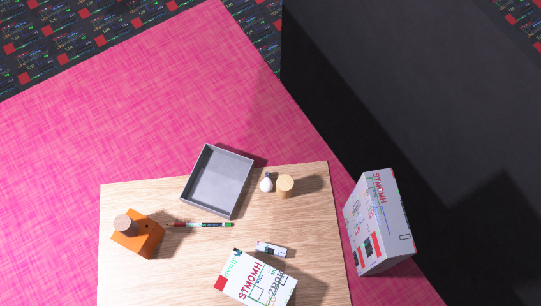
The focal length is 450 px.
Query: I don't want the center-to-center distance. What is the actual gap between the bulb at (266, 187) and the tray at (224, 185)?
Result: ~27 mm
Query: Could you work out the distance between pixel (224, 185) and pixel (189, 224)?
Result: ~103 mm
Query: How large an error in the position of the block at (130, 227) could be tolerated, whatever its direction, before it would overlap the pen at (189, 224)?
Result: ~9 mm
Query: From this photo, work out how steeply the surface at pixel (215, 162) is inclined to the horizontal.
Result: ~0°
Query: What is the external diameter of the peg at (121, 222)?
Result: ~29 mm
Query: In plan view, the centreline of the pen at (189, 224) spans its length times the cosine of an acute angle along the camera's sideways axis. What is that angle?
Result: ~0°
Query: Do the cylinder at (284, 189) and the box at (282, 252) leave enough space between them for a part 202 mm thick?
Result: no
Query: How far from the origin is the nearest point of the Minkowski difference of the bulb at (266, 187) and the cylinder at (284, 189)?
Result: ~7 mm
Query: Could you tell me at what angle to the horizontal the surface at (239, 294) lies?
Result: ~0°
